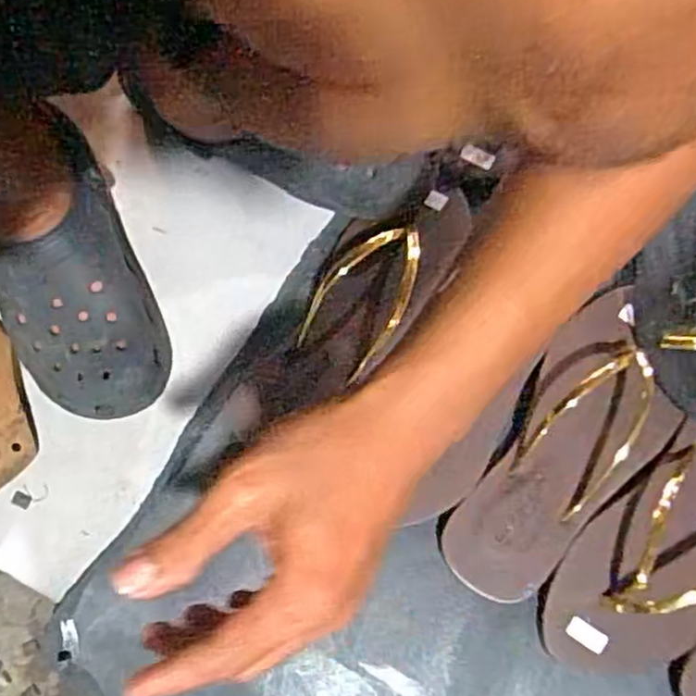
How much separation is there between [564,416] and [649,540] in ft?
0.296

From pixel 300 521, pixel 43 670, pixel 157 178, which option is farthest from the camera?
pixel 157 178

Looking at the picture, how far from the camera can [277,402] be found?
506 millimetres

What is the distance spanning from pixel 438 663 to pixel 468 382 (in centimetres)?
25.1

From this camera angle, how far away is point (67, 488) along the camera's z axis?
486 millimetres

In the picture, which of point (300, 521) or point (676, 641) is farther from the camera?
point (676, 641)

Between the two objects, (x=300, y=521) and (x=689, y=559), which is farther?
(x=689, y=559)

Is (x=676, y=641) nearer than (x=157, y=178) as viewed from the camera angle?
Yes

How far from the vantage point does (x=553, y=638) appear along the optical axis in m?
0.459

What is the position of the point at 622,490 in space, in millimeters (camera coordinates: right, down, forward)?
(170, 93, 470)

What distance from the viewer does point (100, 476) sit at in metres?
0.493

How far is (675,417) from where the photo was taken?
48.3 cm

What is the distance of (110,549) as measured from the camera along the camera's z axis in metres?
0.474

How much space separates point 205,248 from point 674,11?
0.420 meters

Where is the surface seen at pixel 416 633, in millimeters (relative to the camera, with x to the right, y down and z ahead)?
(42, 189, 459)

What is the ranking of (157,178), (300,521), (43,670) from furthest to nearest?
1. (157,178)
2. (43,670)
3. (300,521)

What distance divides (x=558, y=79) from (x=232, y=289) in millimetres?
379

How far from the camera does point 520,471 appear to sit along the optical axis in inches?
18.99

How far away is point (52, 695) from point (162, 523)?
139 mm

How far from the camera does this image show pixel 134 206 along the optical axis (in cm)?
54.0

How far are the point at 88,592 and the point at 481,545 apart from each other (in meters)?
0.269

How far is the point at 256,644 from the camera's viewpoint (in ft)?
0.846

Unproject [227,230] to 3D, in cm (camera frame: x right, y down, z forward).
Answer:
(-9.6, -8.8, 54.3)
